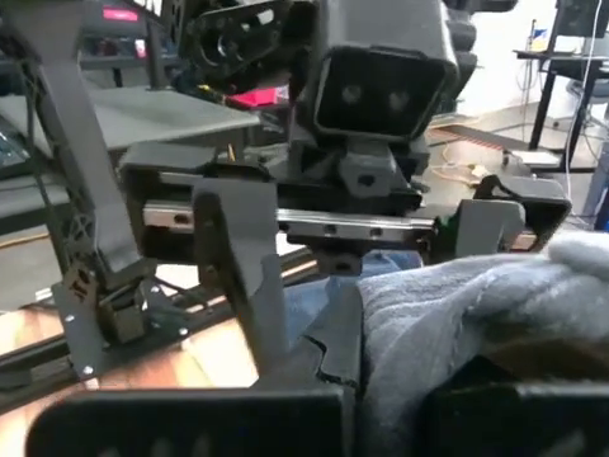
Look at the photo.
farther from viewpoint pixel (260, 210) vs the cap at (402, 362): Pixel (260, 210)
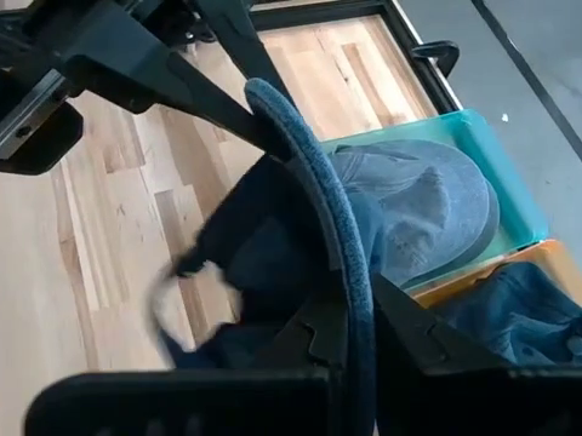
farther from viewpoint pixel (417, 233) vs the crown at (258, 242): Pixel (417, 233)
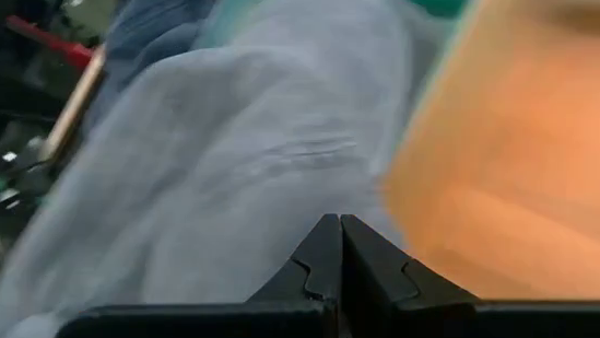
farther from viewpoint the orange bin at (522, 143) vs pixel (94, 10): Pixel (94, 10)
